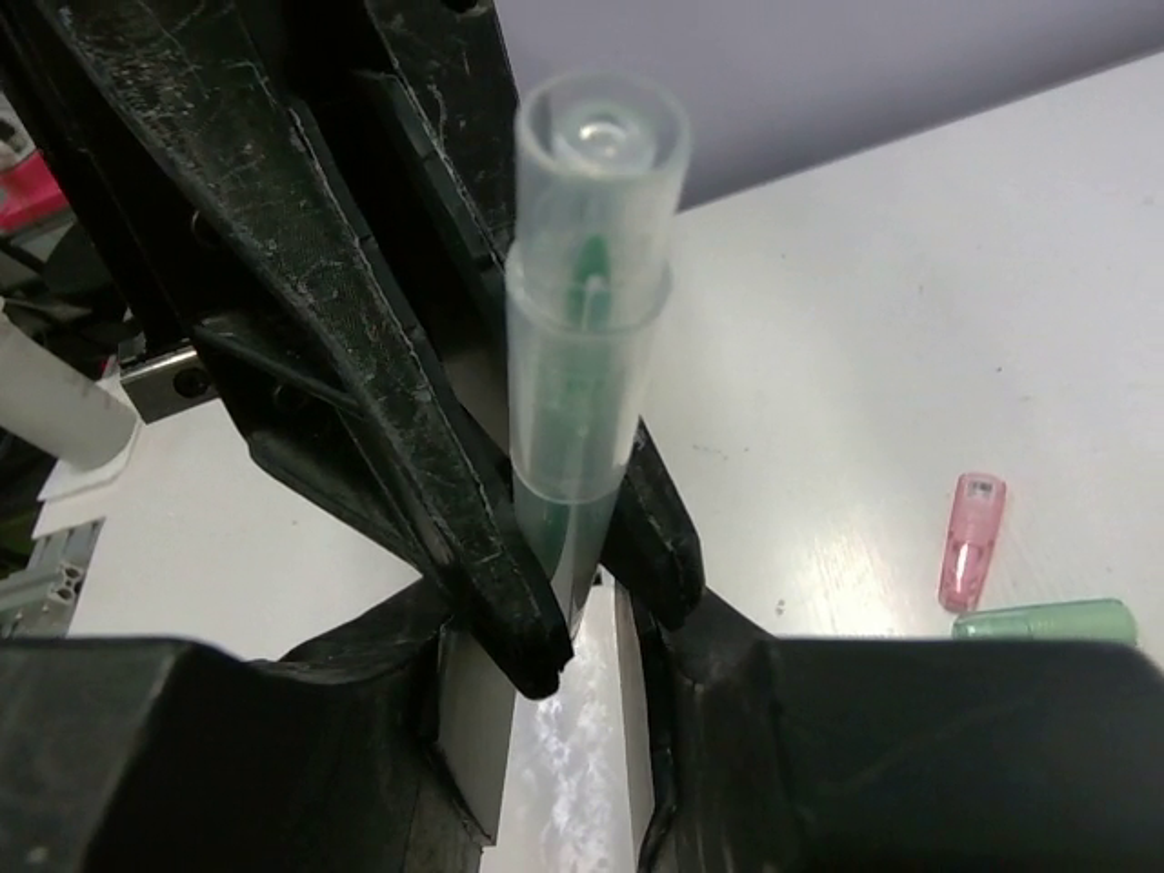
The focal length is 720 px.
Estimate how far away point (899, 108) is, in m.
0.664
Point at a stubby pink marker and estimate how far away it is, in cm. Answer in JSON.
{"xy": [979, 499], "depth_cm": 41.9}
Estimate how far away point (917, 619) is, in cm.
40.6
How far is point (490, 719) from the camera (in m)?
0.108
